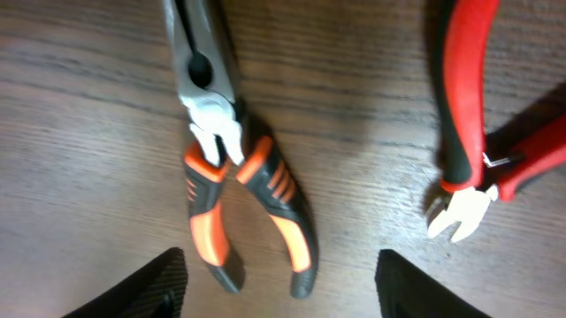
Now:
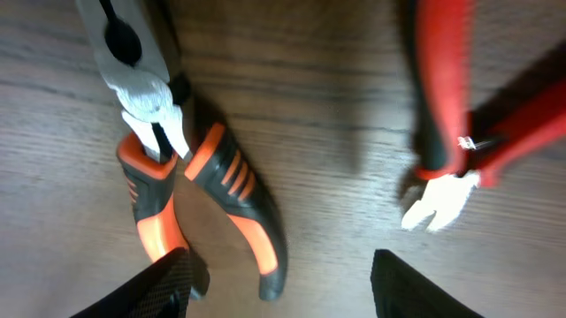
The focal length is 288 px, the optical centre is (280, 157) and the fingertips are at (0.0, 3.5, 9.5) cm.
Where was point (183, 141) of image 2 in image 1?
[239, 150]
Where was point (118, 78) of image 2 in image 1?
[192, 97]
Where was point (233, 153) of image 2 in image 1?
[278, 162]
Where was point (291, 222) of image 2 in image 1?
[323, 226]
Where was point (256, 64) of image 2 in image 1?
[302, 87]
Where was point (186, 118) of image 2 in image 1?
[243, 132]
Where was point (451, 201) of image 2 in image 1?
[472, 213]
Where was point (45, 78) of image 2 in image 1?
[129, 95]
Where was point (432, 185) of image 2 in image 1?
[454, 197]
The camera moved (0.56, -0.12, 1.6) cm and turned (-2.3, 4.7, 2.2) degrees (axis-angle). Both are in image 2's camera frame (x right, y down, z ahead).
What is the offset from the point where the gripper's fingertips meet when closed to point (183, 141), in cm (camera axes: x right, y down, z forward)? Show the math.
Same point in image 1: (239, 150)
Lens distortion: small
Without the rotation = (239, 150) rotated by (2.3, -4.7, -2.2) degrees = (214, 140)
Disparity in x = 214 - 183 = 31 px
Pixels from centre = 214 - 280 = -66 px
Depth = (focal length · move right - pixels from centre · move ahead) / disparity = (288 · 0.56 - (-66) · 1.6) / 31 = (161.28 - (-105.6)) / 31 = 266.88 / 31 = 8.6 cm
Right of the camera = (x - centre x) · depth / focal length = (183 - 280) · 8.6 / 288 = -2.9 cm
Down from the camera = (y - centre y) · depth / focal length = (141 - 157) · 8.6 / 288 = -0.5 cm
From the fingertips = (right, down, depth) - fingertips = (-2.9, -0.5, 8.6) - (0.0, 3.5, 9.5) = (-2.9, -4.0, -0.9) cm
Would closing now pinch that exact spot? no
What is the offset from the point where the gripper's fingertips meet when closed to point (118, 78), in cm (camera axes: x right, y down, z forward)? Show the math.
Same point in image 1: (192, 97)
Lens distortion: small
Without the rotation = (192, 97) rotated by (2.3, -4.7, -2.2) degrees = (162, 87)
Disparity in x = 162 - 118 = 44 px
Pixels from centre = 162 - 280 = -118 px
Depth = (focal length · move right - pixels from centre · move ahead) / disparity = (288 · 0.56 - (-118) · 1.6) / 44 = (161.28 - (-188.8)) / 44 = 350.08 / 44 = 8.0 cm
Right of the camera = (x - centre x) · depth / focal length = (118 - 280) · 8.0 / 288 = -4.5 cm
Down from the camera = (y - centre y) · depth / focal length = (78 - 157) · 8.0 / 288 = -2.2 cm
From the fingertips = (right, down, depth) - fingertips = (-4.5, -2.2, 8.0) - (0.0, 3.5, 9.5) = (-4.5, -5.7, -1.5) cm
Would closing now pinch that exact spot? no
